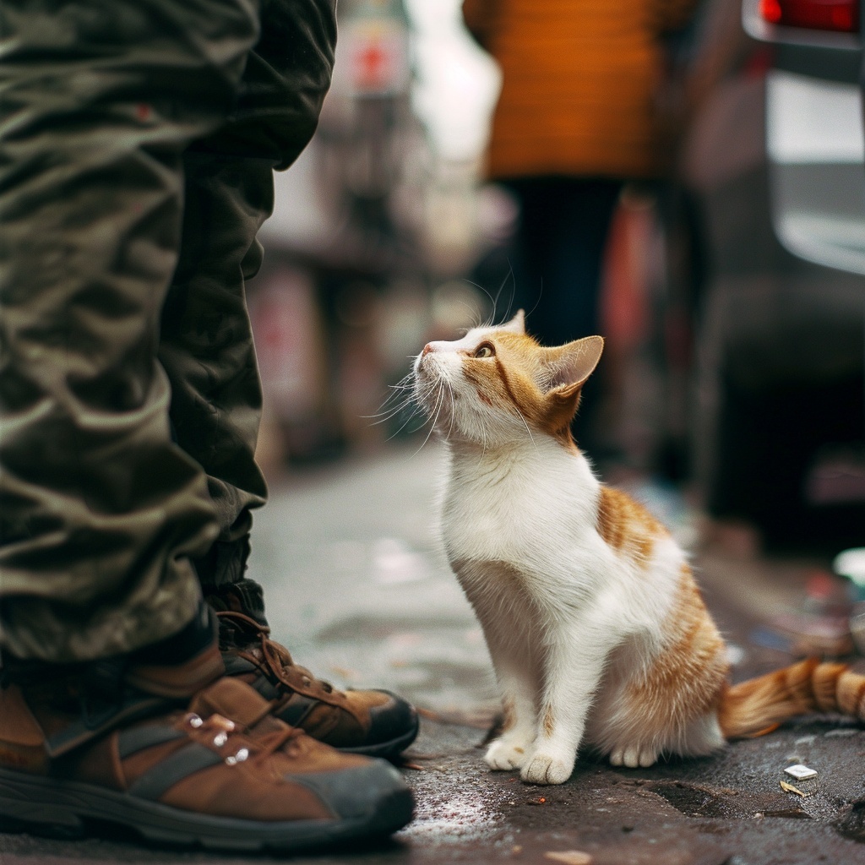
Q1. Camera-to-brown hiking shoe @ column 315, row 694 range? (Unit: millimetres)
A1. 1072 mm

Q2. how far apart the brown hiking shoe @ column 315, row 694 and the spot at pixel column 560, row 675
(Unit: millimetres)
A2. 182 mm

Q3. Please report the distance between the lens and the spot at pixel column 802, row 702. (Unit: millimetres)
A3. 1184 mm

Q4. How far off is the spot at pixel column 560, row 675 from whoever took this picture? (Unit: millimetres)
A4. 1085 mm

Q5. Depth-wise, the spot at pixel column 367, row 703 or the spot at pixel column 138, row 617: which comes first?
A5. the spot at pixel column 138, row 617

Q6. Estimate the true distance between the spot at pixel column 138, row 617 and the spot at pixel column 802, row 702. (Unit: millimetres)
A6. 560 mm

